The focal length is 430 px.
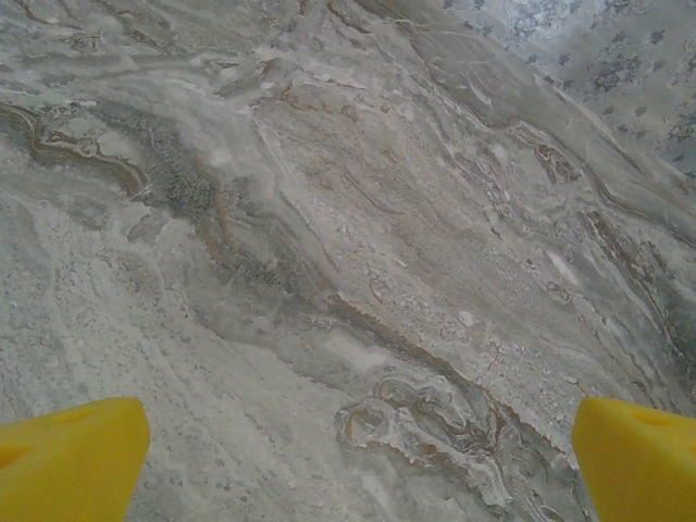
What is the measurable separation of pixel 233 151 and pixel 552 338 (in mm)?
241

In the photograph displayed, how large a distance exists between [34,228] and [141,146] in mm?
69

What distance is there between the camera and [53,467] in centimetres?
6.7

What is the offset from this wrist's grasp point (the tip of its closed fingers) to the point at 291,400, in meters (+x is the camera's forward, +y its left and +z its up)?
(0.107, 0.030, -0.030)

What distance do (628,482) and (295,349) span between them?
0.16 metres

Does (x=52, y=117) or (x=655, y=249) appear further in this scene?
(x=655, y=249)

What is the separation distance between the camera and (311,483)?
187mm

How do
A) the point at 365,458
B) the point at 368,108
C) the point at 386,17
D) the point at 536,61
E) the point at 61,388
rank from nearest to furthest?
1. the point at 61,388
2. the point at 365,458
3. the point at 368,108
4. the point at 386,17
5. the point at 536,61

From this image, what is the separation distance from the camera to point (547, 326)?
0.957ft

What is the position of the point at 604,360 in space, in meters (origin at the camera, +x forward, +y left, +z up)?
(0.299, -0.177, -0.070)

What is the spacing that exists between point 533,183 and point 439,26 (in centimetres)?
19.3

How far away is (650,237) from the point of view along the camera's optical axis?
1.325 ft

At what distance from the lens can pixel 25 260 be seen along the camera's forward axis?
181mm

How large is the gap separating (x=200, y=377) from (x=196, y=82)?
18.4cm

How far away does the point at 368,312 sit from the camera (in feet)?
0.79

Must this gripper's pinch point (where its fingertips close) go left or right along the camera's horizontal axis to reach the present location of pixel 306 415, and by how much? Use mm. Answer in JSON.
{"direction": "left", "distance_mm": 23}

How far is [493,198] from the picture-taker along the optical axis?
1.089ft

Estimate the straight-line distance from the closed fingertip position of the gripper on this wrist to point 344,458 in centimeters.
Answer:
11.9

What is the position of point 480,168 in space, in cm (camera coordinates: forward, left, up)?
(34.4, -10.2, 7.5)

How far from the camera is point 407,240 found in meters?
0.28

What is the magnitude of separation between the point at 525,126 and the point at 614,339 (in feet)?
0.69

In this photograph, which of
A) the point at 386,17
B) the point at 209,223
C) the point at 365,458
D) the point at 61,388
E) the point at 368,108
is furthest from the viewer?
the point at 386,17

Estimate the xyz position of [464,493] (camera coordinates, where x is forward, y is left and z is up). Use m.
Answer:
(0.213, -0.056, -0.117)

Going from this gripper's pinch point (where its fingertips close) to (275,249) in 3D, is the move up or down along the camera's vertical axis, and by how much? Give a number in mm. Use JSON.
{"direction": "up", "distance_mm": 42}

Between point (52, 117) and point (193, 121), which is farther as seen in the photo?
point (193, 121)

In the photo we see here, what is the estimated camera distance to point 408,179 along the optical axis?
0.993 feet

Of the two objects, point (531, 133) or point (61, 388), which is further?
point (531, 133)
